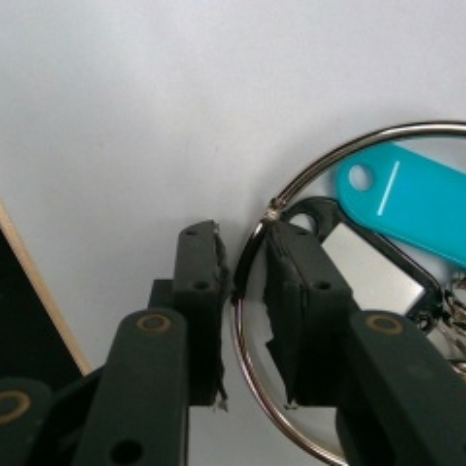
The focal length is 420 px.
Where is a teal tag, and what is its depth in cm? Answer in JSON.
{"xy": [426, 206], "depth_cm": 10.0}
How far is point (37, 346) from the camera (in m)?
0.191
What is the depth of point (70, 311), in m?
0.114
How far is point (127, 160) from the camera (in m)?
0.108
